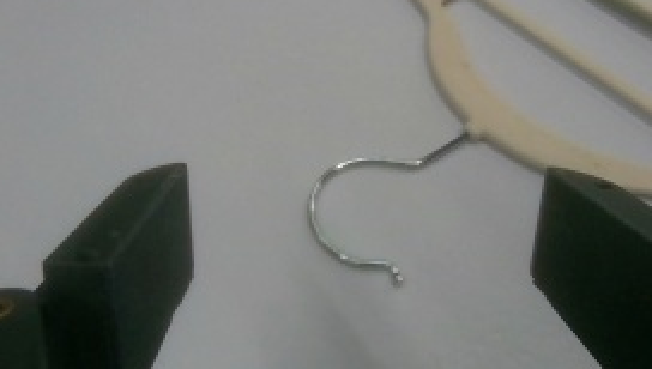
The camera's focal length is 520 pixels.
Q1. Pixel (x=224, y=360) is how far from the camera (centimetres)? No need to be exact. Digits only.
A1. 16

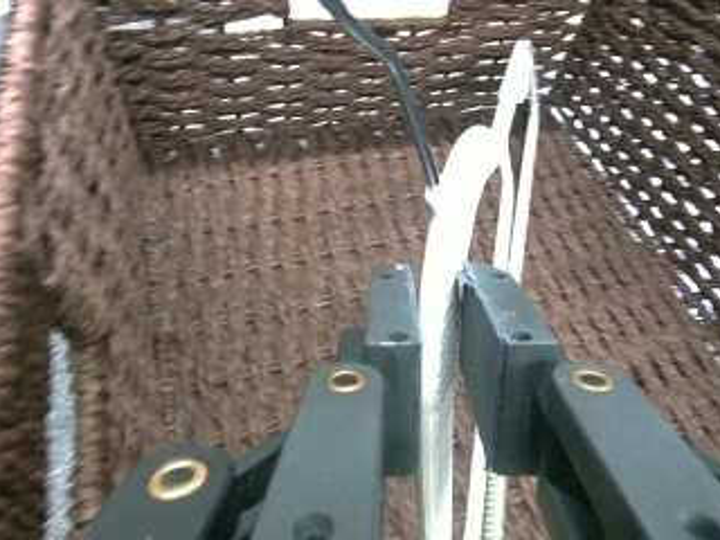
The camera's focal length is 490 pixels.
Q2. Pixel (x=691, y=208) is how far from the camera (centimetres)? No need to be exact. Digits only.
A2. 23

